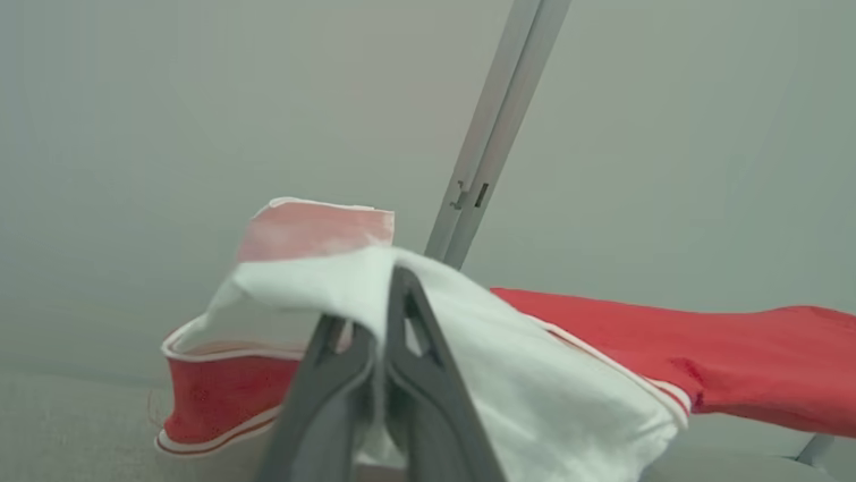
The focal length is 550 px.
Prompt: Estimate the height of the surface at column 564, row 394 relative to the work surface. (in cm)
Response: Approximately 21 cm.

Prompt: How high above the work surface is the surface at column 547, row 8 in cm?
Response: Approximately 35 cm.

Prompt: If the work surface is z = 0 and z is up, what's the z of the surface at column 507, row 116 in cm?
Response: Approximately 23 cm.

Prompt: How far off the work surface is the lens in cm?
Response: Approximately 28 cm.

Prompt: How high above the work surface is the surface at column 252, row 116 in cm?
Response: Approximately 17 cm.

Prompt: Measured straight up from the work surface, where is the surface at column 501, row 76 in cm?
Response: Approximately 27 cm.

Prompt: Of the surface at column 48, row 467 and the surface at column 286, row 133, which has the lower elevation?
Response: The surface at column 48, row 467.

